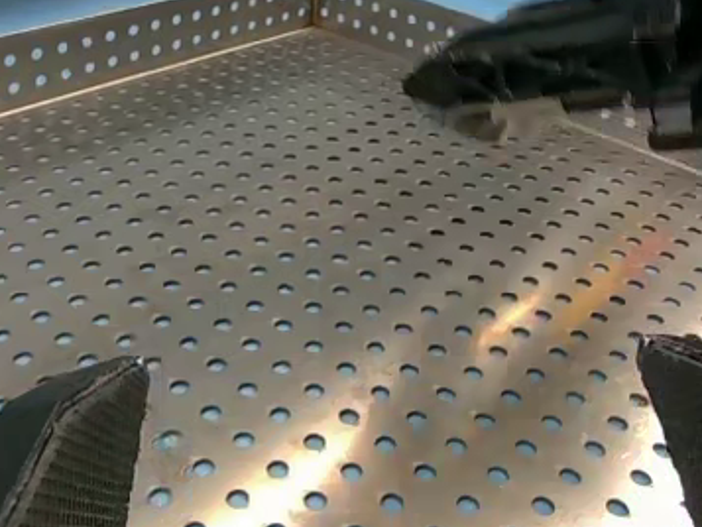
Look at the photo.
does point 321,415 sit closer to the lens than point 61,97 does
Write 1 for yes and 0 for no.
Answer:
1
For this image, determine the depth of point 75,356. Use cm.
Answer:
24.7 cm
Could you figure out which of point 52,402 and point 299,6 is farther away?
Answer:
point 299,6
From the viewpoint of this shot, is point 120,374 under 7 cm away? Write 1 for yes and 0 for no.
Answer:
0
